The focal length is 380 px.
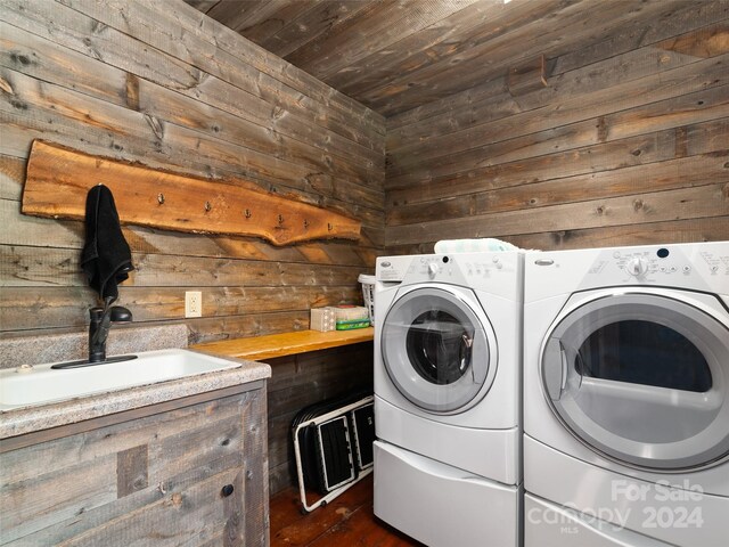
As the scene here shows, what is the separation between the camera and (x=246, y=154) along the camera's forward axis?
190 centimetres

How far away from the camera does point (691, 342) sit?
1088 millimetres

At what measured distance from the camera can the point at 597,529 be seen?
1.23m

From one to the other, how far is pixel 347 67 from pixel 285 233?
1.00m

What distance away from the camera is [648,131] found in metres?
1.82

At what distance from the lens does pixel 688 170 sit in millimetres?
1731

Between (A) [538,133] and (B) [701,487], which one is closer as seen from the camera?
(B) [701,487]

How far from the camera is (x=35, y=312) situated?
1.29 m

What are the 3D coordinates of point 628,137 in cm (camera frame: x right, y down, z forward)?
(130, -67, 187)

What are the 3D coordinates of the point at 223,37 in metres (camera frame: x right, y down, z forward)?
(-0.67, -1.12, 1.80)

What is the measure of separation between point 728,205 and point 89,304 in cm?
263

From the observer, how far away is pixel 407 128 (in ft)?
8.79

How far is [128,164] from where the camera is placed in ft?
4.79

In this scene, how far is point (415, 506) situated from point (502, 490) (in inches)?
16.4

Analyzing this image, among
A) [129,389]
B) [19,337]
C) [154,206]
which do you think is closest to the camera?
[129,389]

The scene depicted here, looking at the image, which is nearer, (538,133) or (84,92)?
(84,92)

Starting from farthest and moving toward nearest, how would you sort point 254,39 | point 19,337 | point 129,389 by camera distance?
point 254,39 → point 19,337 → point 129,389

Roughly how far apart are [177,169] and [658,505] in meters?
2.10

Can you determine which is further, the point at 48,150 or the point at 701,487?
the point at 48,150

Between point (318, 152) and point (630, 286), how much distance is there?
173 cm

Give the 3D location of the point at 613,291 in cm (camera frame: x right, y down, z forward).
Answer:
(77, 5, 118)

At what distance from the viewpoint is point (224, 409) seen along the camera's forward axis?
1.17 meters

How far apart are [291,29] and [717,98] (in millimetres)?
1954
